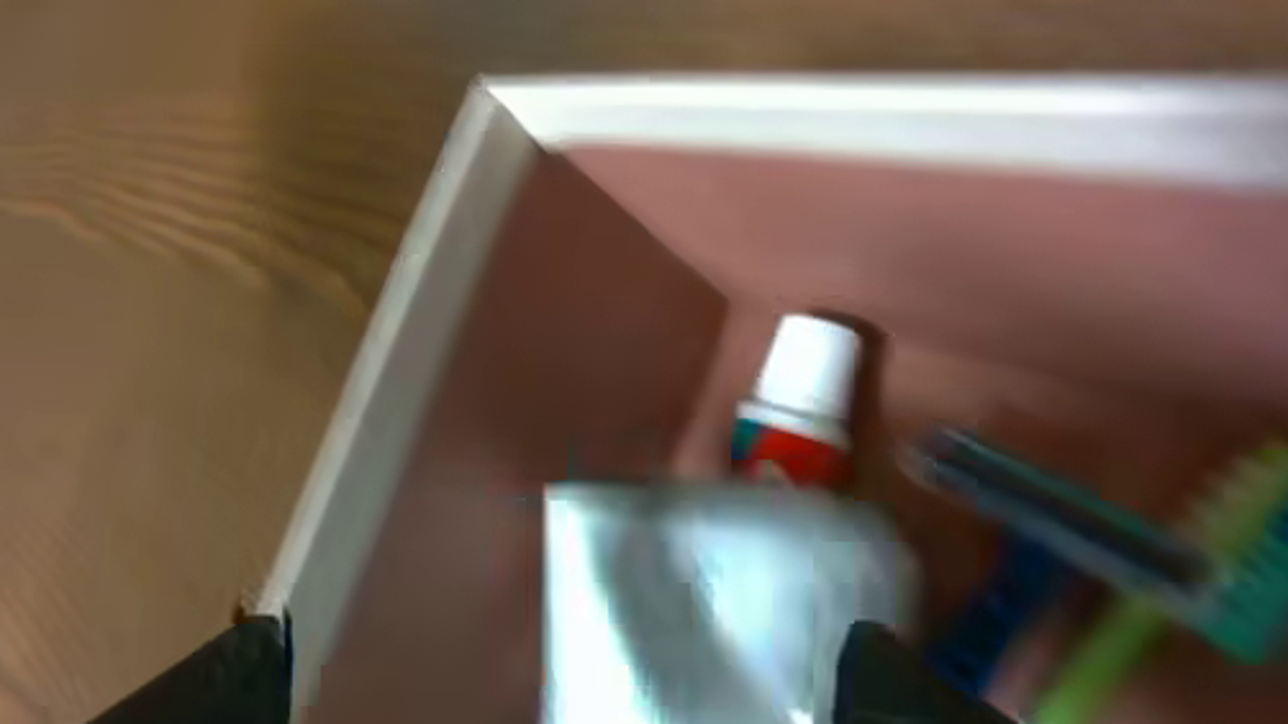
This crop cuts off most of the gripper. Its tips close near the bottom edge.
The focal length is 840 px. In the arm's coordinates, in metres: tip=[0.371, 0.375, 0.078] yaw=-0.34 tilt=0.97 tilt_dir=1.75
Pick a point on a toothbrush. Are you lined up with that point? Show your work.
Toothbrush: pixel (1186, 543)
Spot straight below the gripper: (747, 694)
Offset right in the picture ~ 0.063 m
Offset up in the picture ~ 0.021 m
Picture right, in the arm's axes = (cos(yaw), sin(yaw)) = (cos(-0.34), sin(-0.34)) = (0.943, -0.333)
Picture up, in the arm's axes = (-sin(yaw), cos(yaw)) = (0.333, 0.943)
Move = offset right * picture right + offset up * picture up = 0.063 * (0.943, -0.333) + 0.021 * (0.333, 0.943) = (0.066, -0.001) m
Goal = tip + move = (0.371, 0.375) + (0.066, -0.001) = (0.437, 0.374) m
Distance to move = sqrt(0.066**2 + (-0.001)**2) = 0.066 m
Lined up (within 0.02 m)? 0.066 >= 0.02, so no
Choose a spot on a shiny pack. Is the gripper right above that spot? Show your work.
Shiny pack: pixel (711, 632)
Spot straight below the gripper: (747, 694)
Offset right in the picture ~ -0.004 m
Offset up in the picture ~ 0.009 m
Picture right, in the arm's axes = (cos(yaw), sin(yaw)) = (cos(-0.34), sin(-0.34)) = (0.943, -0.333)
Picture up, in the arm's axes = (-sin(yaw), cos(yaw)) = (0.333, 0.943)
Move = offset right * picture right + offset up * picture up = -0.004 * (0.943, -0.333) + 0.009 * (0.333, 0.943) = (-0.001, 0.010) m
Goal = tip + move = (0.371, 0.375) + (-0.001, 0.010) = (0.370, 0.385) m
Distance to move = sqrt((-0.001)**2 + 0.010**2) = 0.010 m
Lined up (within 0.02 m)? 0.010 < 0.02, so yes
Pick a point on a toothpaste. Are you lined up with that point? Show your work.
Toothpaste: pixel (799, 401)
Spot straight below the gripper: (747, 694)
Offset right in the picture ~ 0.010 m
Offset up in the picture ~ 0.051 m
Picture right, in the arm's axes = (cos(yaw), sin(yaw)) = (cos(-0.34), sin(-0.34)) = (0.943, -0.333)
Picture up, in the arm's axes = (-sin(yaw), cos(yaw)) = (0.333, 0.943)
Move = offset right * picture right + offset up * picture up = 0.010 * (0.943, -0.333) + 0.051 * (0.333, 0.943) = (0.026, 0.045) m
Goal = tip + move = (0.371, 0.375) + (0.026, 0.045) = (0.397, 0.420) m
Distance to move = sqrt(0.026**2 + 0.045**2) = 0.052 m
Lined up (within 0.02 m)? 0.052 >= 0.02, so no
